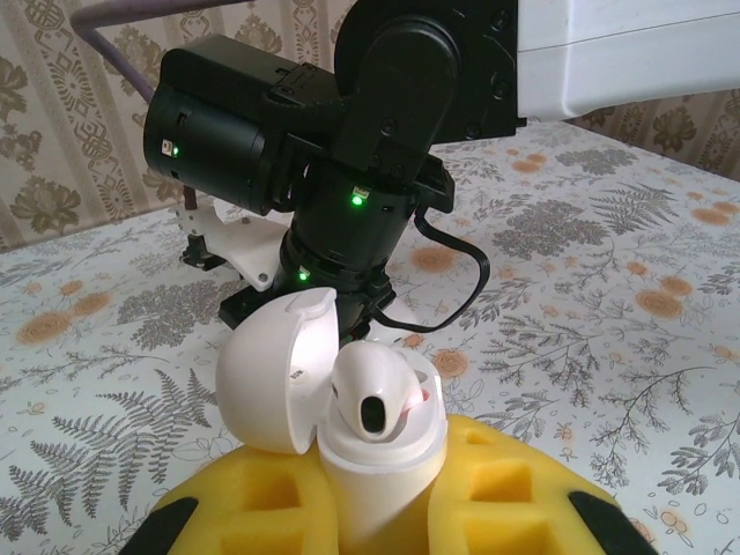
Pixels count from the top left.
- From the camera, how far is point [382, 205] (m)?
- 0.203 meters
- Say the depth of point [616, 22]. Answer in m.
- 0.150 meters
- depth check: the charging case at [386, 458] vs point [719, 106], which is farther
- point [719, 106]
